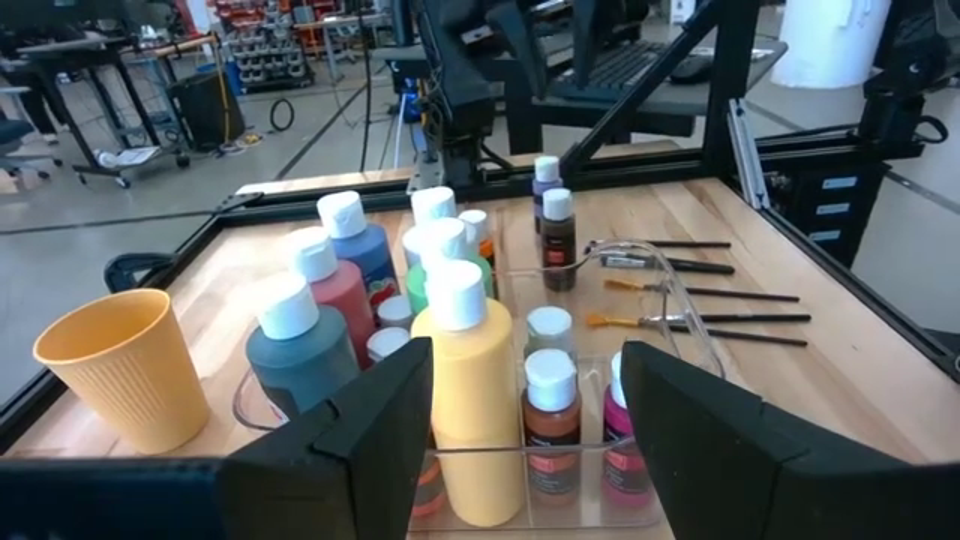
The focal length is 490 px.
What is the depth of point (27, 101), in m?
3.584
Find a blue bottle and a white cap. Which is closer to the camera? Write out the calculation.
Blue bottle: pixel (362, 246), depth ≈ 31.5 cm
White cap: pixel (548, 366), depth ≈ 25.7 cm
Depths: 25.7 < 31.5
Closer to the camera: white cap
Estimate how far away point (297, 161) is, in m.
3.687
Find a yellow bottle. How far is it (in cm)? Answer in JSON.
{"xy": [465, 320], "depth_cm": 22.1}
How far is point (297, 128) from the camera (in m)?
4.414
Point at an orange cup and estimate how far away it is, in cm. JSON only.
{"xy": [122, 375], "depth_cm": 31.7}
